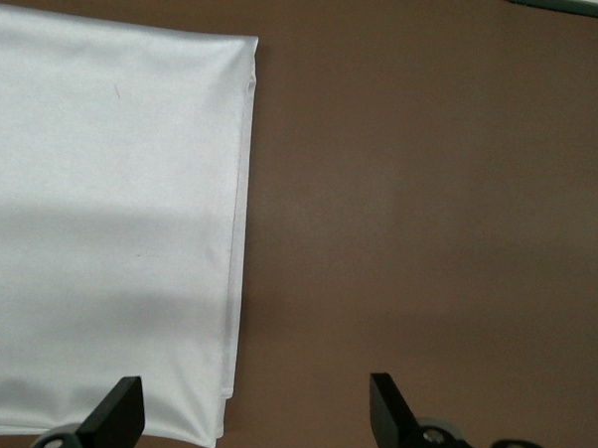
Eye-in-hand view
### How far are the tips of the gripper jaws from the cloth at x=102, y=219?
1. 135mm
2. 229mm
2. 229mm

